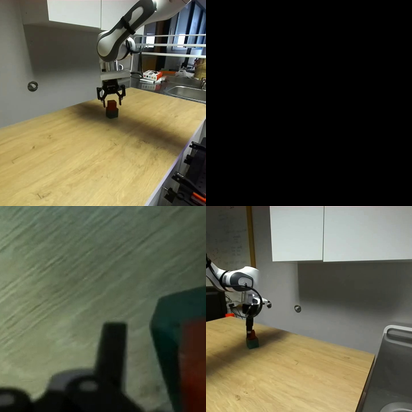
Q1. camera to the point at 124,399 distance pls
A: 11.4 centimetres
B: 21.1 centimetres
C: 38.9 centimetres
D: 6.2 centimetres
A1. A: 11.4 centimetres

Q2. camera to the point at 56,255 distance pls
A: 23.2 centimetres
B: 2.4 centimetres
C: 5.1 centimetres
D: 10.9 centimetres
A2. A: 23.2 centimetres

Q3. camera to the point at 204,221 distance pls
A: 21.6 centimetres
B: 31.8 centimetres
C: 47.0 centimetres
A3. A: 21.6 centimetres

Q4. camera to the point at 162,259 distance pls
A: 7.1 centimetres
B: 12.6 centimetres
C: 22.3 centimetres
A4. C: 22.3 centimetres

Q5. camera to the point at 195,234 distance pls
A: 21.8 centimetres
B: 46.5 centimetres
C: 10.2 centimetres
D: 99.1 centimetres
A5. A: 21.8 centimetres

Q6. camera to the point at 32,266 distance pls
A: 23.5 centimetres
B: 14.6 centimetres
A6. A: 23.5 centimetres

